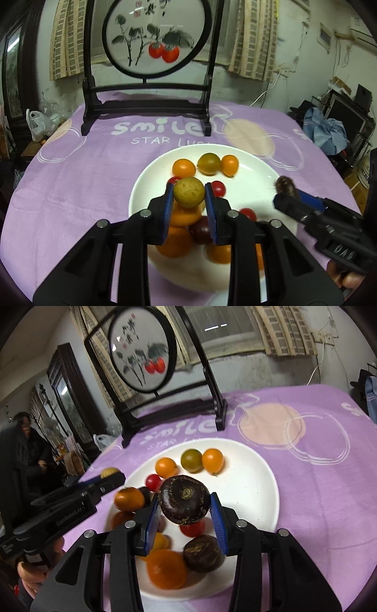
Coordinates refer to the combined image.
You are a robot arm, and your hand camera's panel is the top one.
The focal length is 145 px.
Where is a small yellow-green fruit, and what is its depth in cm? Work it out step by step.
Pixel: (188, 192)
Opposite edges: (184, 177), (194, 207)
Apparent size = √((194 - 184)² + (207 - 177)²) = 32 px
Actual size ≈ 2.6 cm
Depth = focal length × actual size / apparent size = 145 × 2.6 / 32 = 11.8 cm
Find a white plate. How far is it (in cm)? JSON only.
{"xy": [255, 178], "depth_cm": 25.5}
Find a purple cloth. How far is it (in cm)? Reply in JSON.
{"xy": [70, 178], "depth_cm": 20.3}
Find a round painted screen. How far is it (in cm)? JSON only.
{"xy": [155, 35], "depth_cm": 25.7}
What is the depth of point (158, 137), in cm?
32.6
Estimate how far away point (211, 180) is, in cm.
25.3
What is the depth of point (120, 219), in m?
0.17
